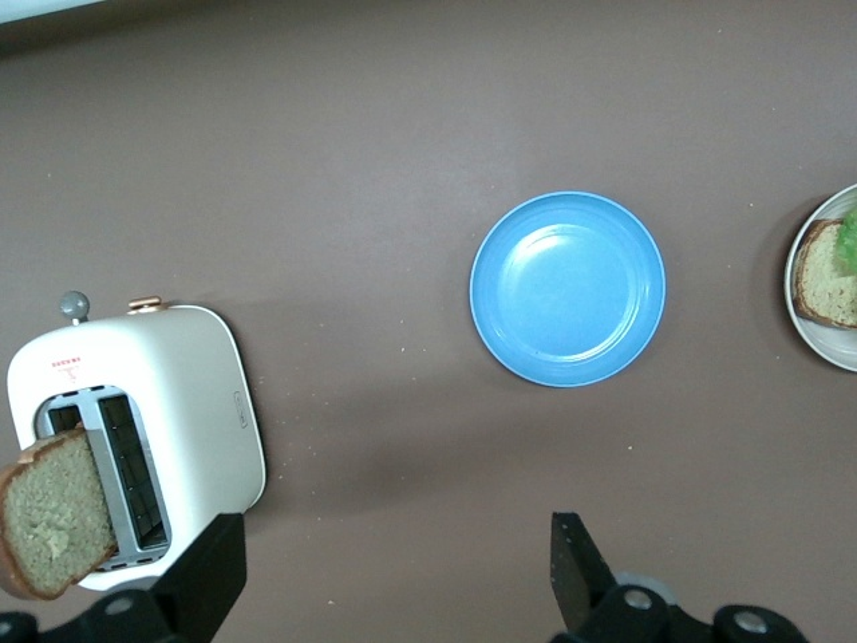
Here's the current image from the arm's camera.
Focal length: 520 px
To hold on to the toaster with a single half-width crop, which side should I cut away, right or left?
Answer: right
From the camera's view, which side of the toaster, right or left, is nearer to the gripper?
Answer: right
Would the blue plate near column 567, row 280 mostly fit inside a crop of the image's left half?
Answer: no
